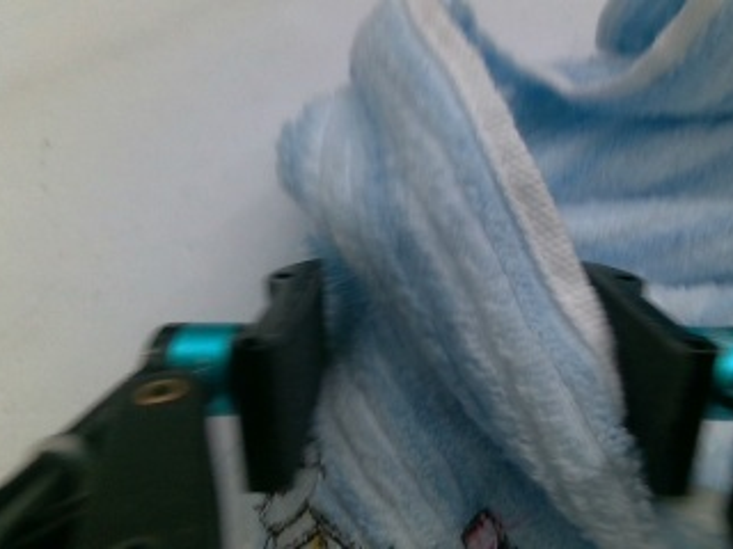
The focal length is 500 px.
Is the surface at 191,195 less than 30 centimetres out from the lens?
Options: Yes | No
Yes
Is the surface at 49,410 less than 20 centimetres out from the lens?
Options: No | Yes
Yes
Is the surface at 182,255 less than 32 centimetres out from the lens?
Options: No | Yes
Yes
Is the surface at 44,348 less than 30 centimetres out from the lens?
Options: No | Yes
Yes
Is the surface at 81,360 less than 20 centimetres out from the lens?
Options: No | Yes
Yes
Is the surface at 24,387 less than 30 centimetres out from the lens?
Options: Yes | No
Yes
How far off is the surface at 479,120 from whoever took this picture?
Options: 2.0 centimetres | 0.9 centimetres | 4.1 centimetres | 8.5 centimetres
8.5 centimetres
